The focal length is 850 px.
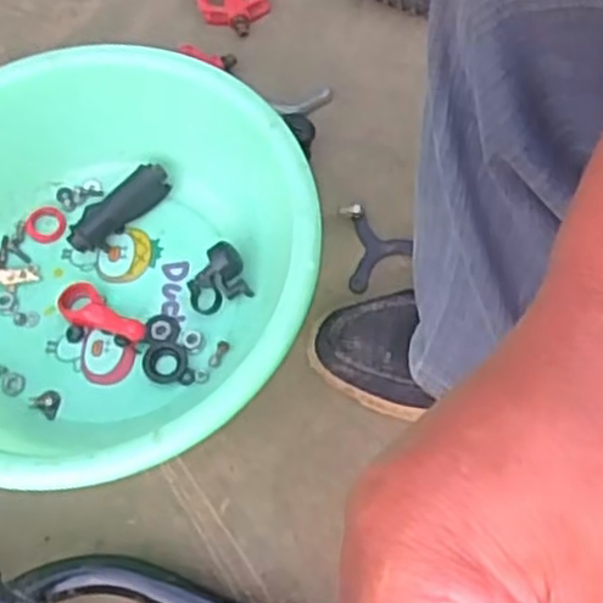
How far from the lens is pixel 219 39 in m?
0.86

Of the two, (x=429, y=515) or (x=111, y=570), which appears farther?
(x=111, y=570)

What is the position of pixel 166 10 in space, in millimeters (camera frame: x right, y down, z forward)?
(-143, -307, 874)

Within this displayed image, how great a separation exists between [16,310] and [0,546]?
0.619 ft

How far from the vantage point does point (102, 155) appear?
0.77m

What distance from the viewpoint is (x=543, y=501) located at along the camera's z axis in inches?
7.09

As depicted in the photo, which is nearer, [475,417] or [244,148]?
[475,417]

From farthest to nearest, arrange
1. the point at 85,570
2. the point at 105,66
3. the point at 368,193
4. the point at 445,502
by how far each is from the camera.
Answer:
the point at 368,193 → the point at 105,66 → the point at 85,570 → the point at 445,502

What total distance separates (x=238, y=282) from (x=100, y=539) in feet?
0.74

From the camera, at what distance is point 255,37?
86.9 centimetres

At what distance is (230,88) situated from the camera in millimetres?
683

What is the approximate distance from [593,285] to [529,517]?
5.8 centimetres

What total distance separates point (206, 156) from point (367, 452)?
0.29 metres

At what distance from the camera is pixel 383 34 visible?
2.912ft

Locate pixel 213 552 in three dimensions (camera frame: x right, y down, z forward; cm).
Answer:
(-6.5, 18.4, 66.3)

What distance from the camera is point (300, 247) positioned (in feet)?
2.06

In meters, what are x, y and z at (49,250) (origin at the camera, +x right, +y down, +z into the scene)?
(-0.223, -0.047, 0.760)

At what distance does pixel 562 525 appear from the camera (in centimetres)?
17.9

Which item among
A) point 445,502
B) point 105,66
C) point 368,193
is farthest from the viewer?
point 368,193

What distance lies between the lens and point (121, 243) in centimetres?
76.7

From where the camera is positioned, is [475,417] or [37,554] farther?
[37,554]

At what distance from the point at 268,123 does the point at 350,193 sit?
14.6 cm

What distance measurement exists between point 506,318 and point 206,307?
302 millimetres
